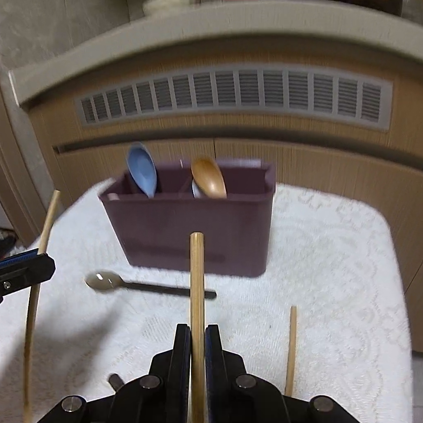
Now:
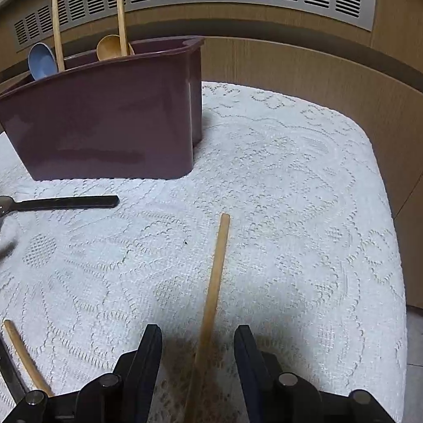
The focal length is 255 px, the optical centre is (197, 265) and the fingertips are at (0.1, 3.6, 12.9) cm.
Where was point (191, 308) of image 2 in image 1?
[278, 369]
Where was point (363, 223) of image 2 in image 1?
[382, 302]
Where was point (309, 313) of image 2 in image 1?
[347, 367]
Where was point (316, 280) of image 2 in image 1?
[351, 345]
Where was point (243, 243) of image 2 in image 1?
[306, 326]
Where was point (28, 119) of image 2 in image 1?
[134, 222]
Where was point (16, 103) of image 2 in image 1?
[125, 209]
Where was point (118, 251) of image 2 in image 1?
[225, 332]
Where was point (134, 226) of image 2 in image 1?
[232, 314]
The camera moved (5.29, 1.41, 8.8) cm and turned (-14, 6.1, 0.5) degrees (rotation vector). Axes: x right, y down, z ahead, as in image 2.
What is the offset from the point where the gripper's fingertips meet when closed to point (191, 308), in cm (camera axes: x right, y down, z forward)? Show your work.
Match in image 1: (278, 369)
Lens distortion: too large to triangulate
Estimated depth ≈ 14.1 cm
Right of the camera = (x - centre x) × depth / focal length = (191 - 197) × 14.1 / 255 = -0.3 cm
Down from the camera = (y - centre y) × depth / focal length = (308 - 265) × 14.1 / 255 = 2.4 cm
Offset = (right, down, depth) - fingertips = (-0.3, 2.4, 14.1) - (0.1, 3.6, 12.9) = (-0.4, -1.2, 1.2) cm
Between the fingers? maybe
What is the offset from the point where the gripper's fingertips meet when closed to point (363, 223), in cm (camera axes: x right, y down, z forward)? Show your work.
Match in image 1: (382, 302)
Lens distortion: too large to triangulate
Estimated depth ≈ 16.5 cm
Right of the camera ≈ 12.9 cm
Down from the camera ≈ -3.3 cm
Offset = (right, down, depth) - fingertips = (12.9, -3.3, 16.5) - (0.1, 3.6, 12.9) = (12.8, -6.9, 3.6) cm
Between the fingers? no
